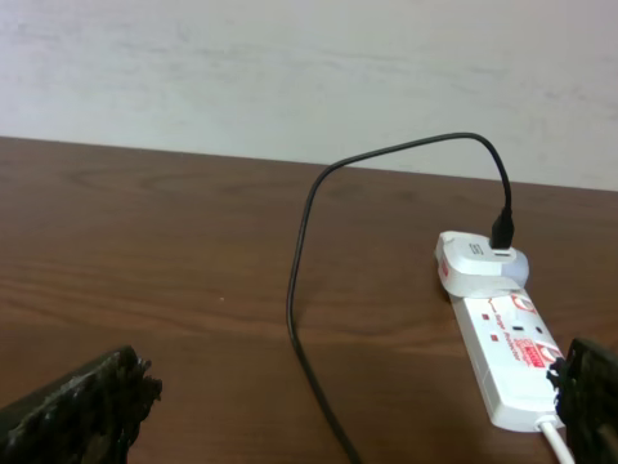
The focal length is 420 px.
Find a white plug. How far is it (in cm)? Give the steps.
Position in the image: (511, 347)
Edge pixels: (471, 234), (540, 427)
Apparent size = √((540 − 471)² + (427 − 234)²) = 205 px
Physical size ≈ 15.6 cm
Distance from the camera = focal length × physical size ÷ apparent size = 420 × 15.6 ÷ 205 = 32.0 cm
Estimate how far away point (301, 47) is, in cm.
54.1
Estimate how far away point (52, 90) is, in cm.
56.7
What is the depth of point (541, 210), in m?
0.56
